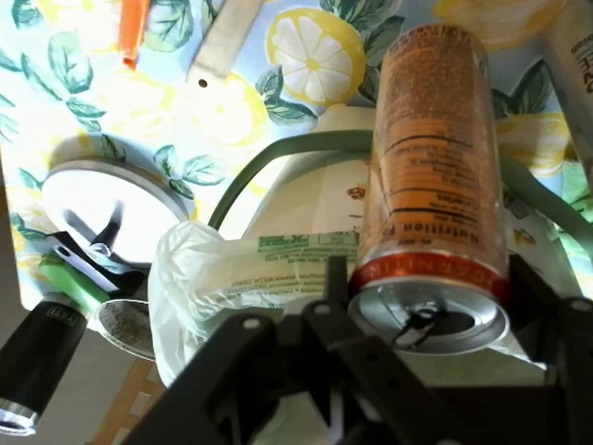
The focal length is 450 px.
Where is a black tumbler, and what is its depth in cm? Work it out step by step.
Position in the image: (12, 391)
Edges: (1, 348), (55, 389)
Span in the image = √((55 − 1)² + (389 − 348)²) = 68 px
True span ≈ 8.4 cm
Depth = focal length × true span ÷ span in the image = 450 × 8.4 ÷ 68 = 55.6 cm
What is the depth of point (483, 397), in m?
0.093
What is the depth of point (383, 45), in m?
0.324
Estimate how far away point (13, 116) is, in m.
0.424
